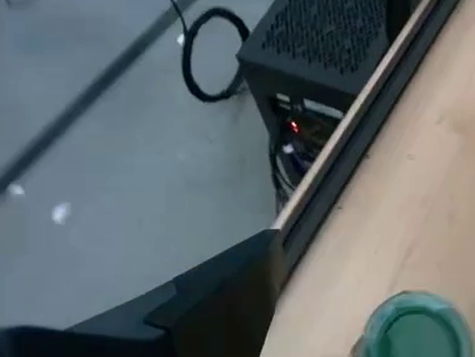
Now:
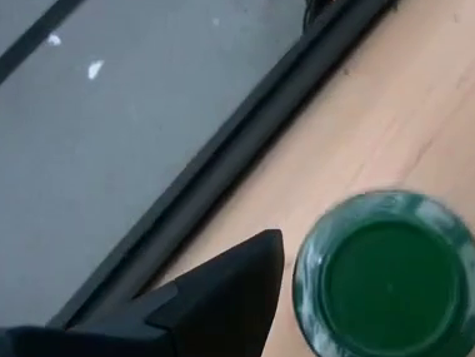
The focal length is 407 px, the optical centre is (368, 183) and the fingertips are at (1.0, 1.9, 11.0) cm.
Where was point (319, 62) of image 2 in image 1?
[322, 202]
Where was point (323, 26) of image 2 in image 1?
[321, 178]
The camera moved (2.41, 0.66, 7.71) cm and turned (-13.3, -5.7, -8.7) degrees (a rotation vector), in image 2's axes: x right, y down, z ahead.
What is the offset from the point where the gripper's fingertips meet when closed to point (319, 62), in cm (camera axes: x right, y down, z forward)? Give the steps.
Same point in image 1: (322, 202)
Lens distortion: small
Corrected for the turn = (322, 202) rotated by (13.3, 5.7, 8.7) degrees = (367, 103)
Shift in x = 367 - 319 = 48 px
Pixels from centre = 367 - 368 = -1 px
Depth = (focal length · move right - pixels from centre · move ahead) / shift = (407 · 2.41 - (-1) · 7.71) / 48 = (980.87 - (-7.71)) / 48 = 988.58 / 48 = 20.6 cm
Right of the camera = (x - centre x) · depth / focal length = (319 - 368) · 20.6 / 407 = -2.5 cm
Down from the camera = (y - centre y) · depth / focal length = (62 - 183) · 20.6 / 407 = -6.1 cm
From the fingertips = (right, down, depth) - fingertips = (-2.5, -6.1, 20.6) - (1.0, 1.9, 11.0) = (-3.5, -8.0, 9.6) cm
Between the fingers? no
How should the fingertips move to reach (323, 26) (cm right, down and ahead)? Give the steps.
Same point in image 1: (321, 178)
Lens distortion: small
Corrected for the turn = (321, 178) rotated by (13.3, 5.7, 8.7) degrees = (370, 78)
Shift in y = 78 - 26 = 52 px
Pixels from centre = 78 - 183 = -105 px
Depth = (focal length · move down - pixels from centre · move ahead) / shift = (407 · 0.66 - (-105) · 7.71) / 52 = (268.62 - (-809.55)) / 52 = 1078.17 / 52 = 20.7 cm
Right of the camera = (x - centre x) · depth / focal length = (323 - 368) · 20.7 / 407 = -2.3 cm
Down from the camera = (y - centre y) · depth / focal length = (26 - 183) · 20.7 / 407 = -8.0 cm
From the fingertips = (right, down, depth) - fingertips = (-2.3, -8.0, 20.7) - (1.0, 1.9, 11.0) = (-3.3, -9.9, 9.7) cm
Between the fingers? no
